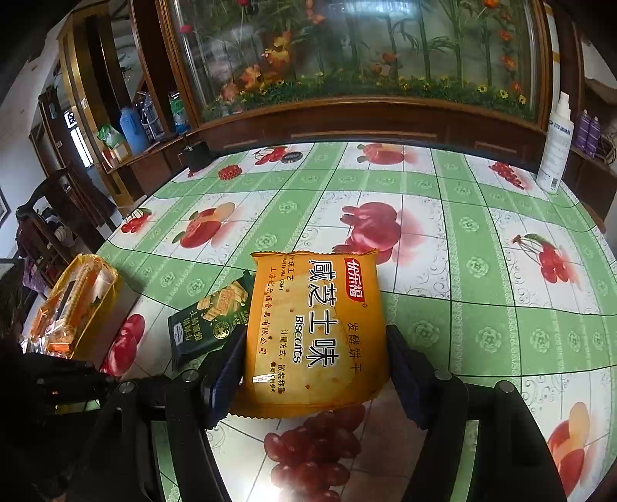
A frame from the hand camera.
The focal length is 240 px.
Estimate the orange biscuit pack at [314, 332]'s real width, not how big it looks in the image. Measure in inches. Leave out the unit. 2.5
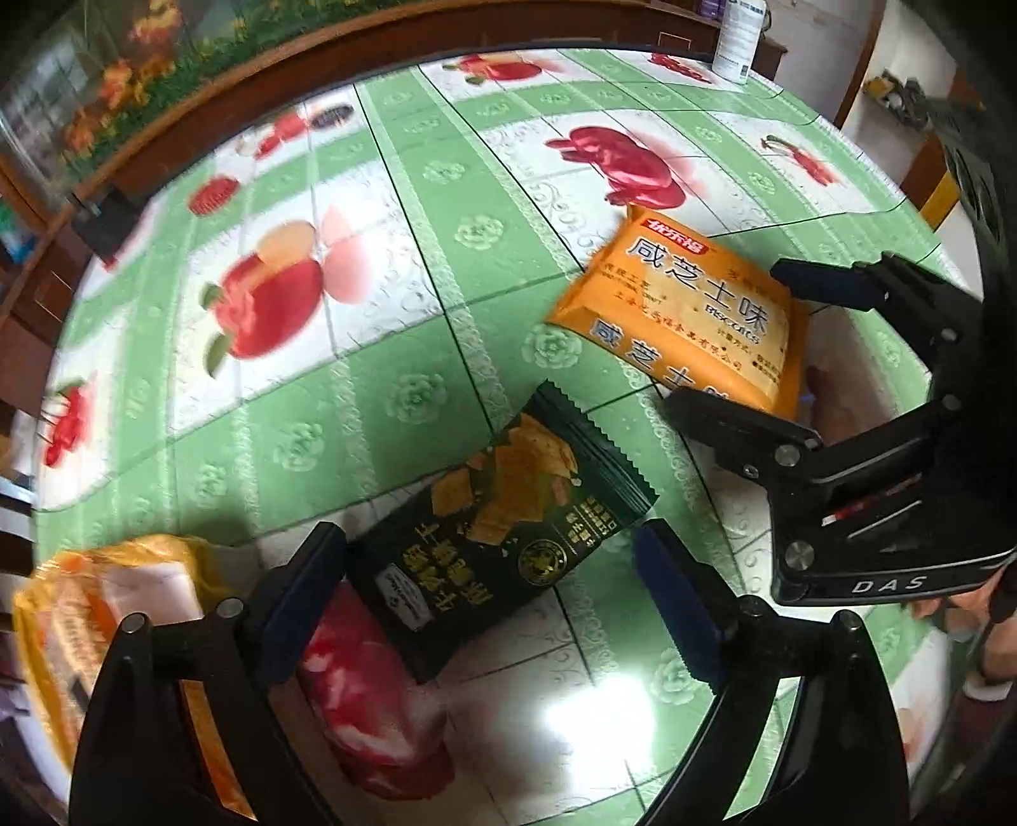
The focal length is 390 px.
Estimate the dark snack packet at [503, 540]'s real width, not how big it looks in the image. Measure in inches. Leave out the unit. 1.7
